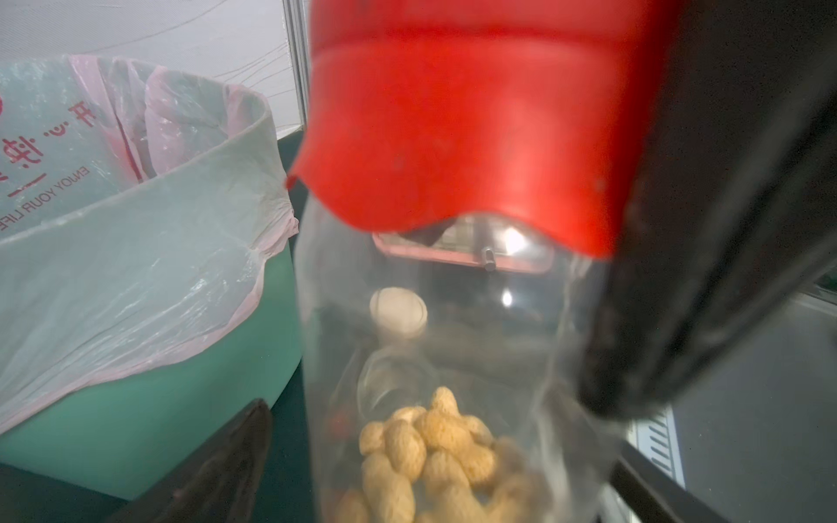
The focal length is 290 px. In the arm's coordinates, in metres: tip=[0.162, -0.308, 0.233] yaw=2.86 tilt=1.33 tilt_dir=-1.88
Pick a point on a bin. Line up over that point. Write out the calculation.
Bin: at (135, 408)
Where the gripper would land: below the image
Error right in the image ≈ -0.142 m
Error up in the image ≈ 0.029 m
Image right, in the arm's axes = (cos(yaw), sin(yaw)) = (cos(2.86), sin(2.86)) = (-0.961, 0.278)
Image up, in the arm's axes = (-sin(yaw), cos(yaw)) = (-0.278, -0.961)
Move = error right · image right + error up · image up = -0.142 · (-0.961, 0.278) + 0.029 · (-0.278, -0.961) = (0.128, -0.067) m
Target = tip + move = (0.162, -0.308) + (0.128, -0.067) = (0.290, -0.375) m
Length of the move = √(0.128² + (-0.067)²) = 0.144 m
Already lined up (within 0.02 m)? 0.144 ≥ 0.02, so no
